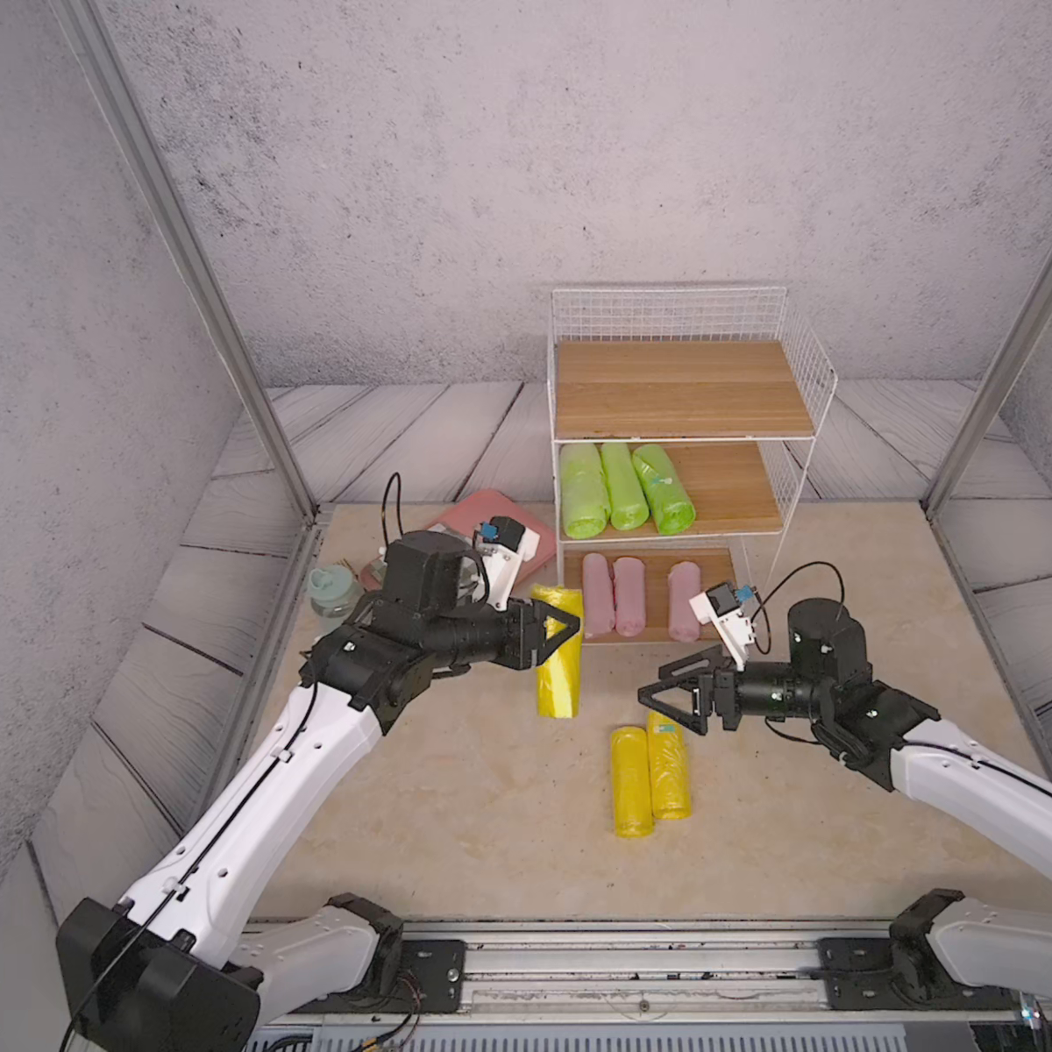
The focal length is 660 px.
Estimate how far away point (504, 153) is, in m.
0.83
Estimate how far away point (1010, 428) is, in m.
1.06
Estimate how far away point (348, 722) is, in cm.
48.3
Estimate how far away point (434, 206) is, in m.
0.88
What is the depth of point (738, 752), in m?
0.93
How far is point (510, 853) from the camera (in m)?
0.84
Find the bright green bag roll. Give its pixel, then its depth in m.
(673, 513), 0.838 m
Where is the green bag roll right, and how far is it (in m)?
(629, 509), 0.839 m
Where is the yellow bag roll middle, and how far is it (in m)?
(631, 779), 0.856 m
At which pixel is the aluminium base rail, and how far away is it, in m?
(723, 977), 0.758 m
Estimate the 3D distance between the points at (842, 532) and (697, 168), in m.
0.67
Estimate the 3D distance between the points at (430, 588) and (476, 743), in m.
0.44
